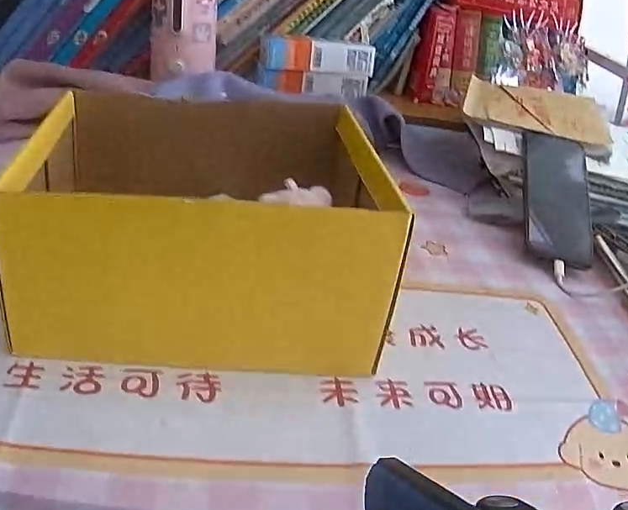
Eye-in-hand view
The distance from the camera to the surface at (172, 371) comes out to 37.8 cm.
Weighing the surface at (310, 28) against the surface at (11, 194) for camera distance, the nearer is the surface at (11, 194).
Behind the surface at (476, 419), at a greater camera distance, sits the surface at (538, 265), by 20.2 cm.
The surface at (64, 430) sits 31.9 cm from the camera.
The z-distance from the camera to the surface at (110, 342) is 36.5 cm.
